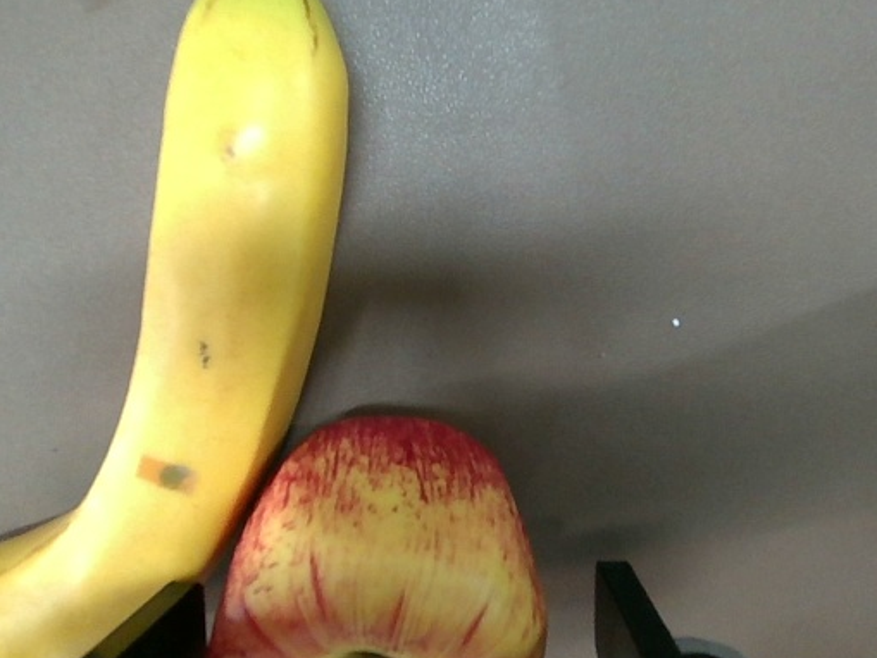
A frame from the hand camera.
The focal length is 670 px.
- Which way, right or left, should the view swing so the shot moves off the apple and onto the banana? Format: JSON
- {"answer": "left"}
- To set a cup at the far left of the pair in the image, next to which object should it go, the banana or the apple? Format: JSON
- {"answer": "the banana"}
